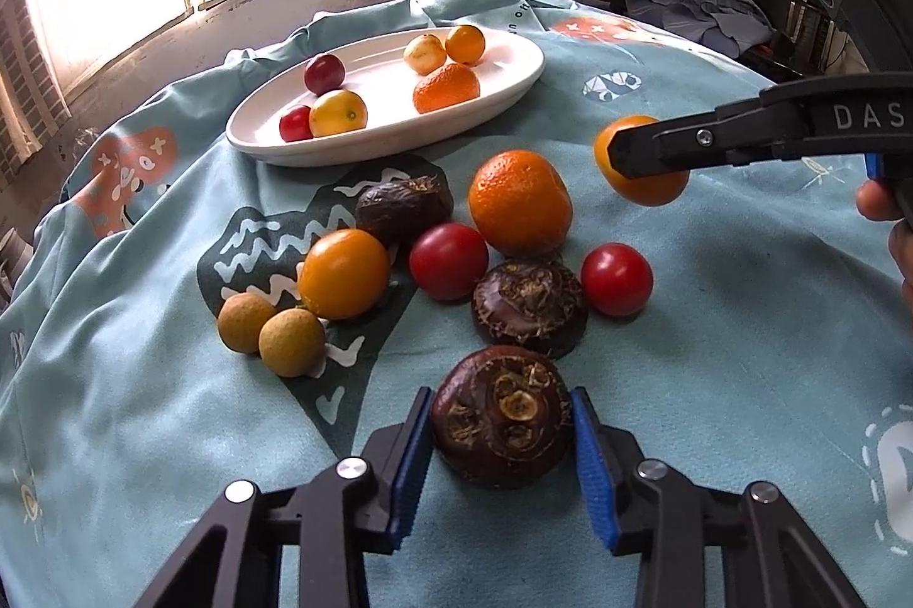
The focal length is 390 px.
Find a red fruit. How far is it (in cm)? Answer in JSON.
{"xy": [617, 277], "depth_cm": 13.6}
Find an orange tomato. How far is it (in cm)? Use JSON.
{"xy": [659, 189], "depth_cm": 14.1}
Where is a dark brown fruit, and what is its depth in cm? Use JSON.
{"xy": [502, 421], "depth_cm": 10.0}
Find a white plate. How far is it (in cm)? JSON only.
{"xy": [509, 67], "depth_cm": 28.8}
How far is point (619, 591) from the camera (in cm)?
8.8
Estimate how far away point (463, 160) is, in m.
0.209
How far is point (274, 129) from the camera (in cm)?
25.4
